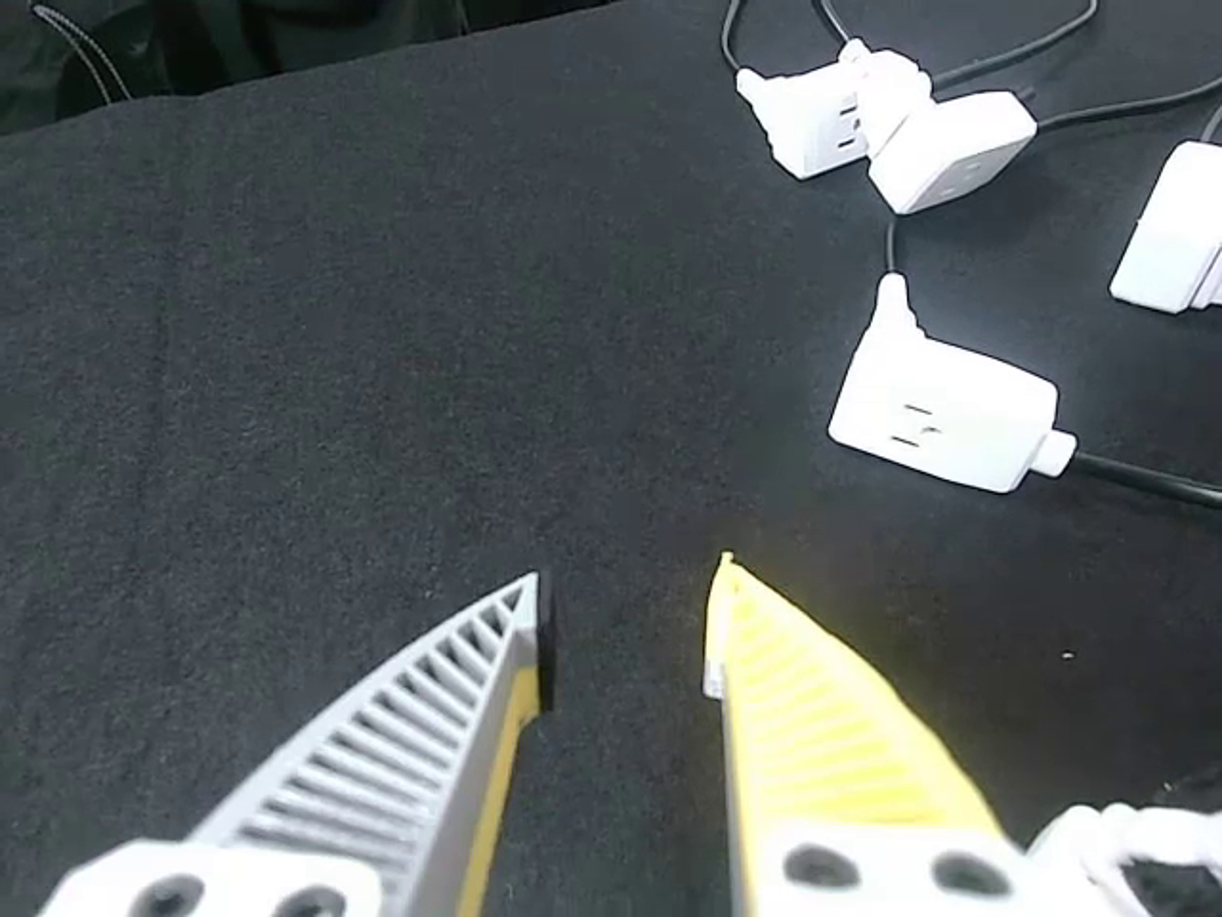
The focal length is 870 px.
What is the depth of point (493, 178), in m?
0.322
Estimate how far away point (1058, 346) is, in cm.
25.1
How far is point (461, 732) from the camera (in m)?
0.096
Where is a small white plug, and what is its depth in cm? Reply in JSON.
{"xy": [951, 144], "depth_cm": 26.5}
